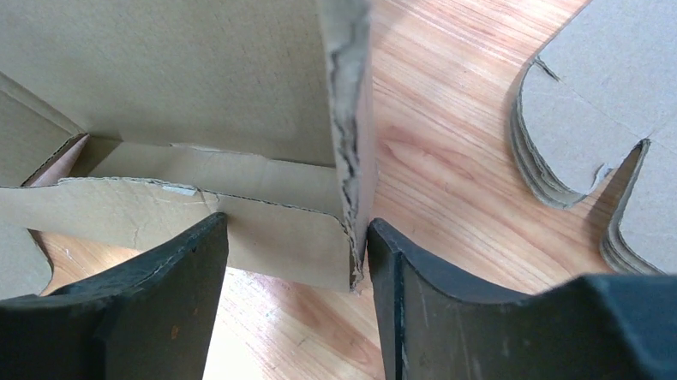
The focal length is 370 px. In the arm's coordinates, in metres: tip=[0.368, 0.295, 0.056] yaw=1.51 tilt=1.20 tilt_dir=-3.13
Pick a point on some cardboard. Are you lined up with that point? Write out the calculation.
Cardboard: at (162, 95)
Where the gripper would land if it went straight down: (297, 222)
Offset right in the image ≈ -0.057 m
Offset up in the image ≈ 0.056 m
Image right, in the arm's axes = (cos(yaw), sin(yaw)) = (cos(1.51), sin(1.51)) = (0.061, 0.998)
Image up, in the arm's axes = (-sin(yaw), cos(yaw)) = (-0.998, 0.061)
Move = offset right * image right + offset up * image up = -0.057 * (0.061, 0.998) + 0.056 * (-0.998, 0.061) = (-0.059, -0.053) m
New position = tip + move = (0.368, 0.295) + (-0.059, -0.053) = (0.309, 0.242) m
Length of the move = sqrt((-0.059)^2 + (-0.053)^2) = 0.079 m
Lined up (within 0.02 m)? 0.079 >= 0.02, so no
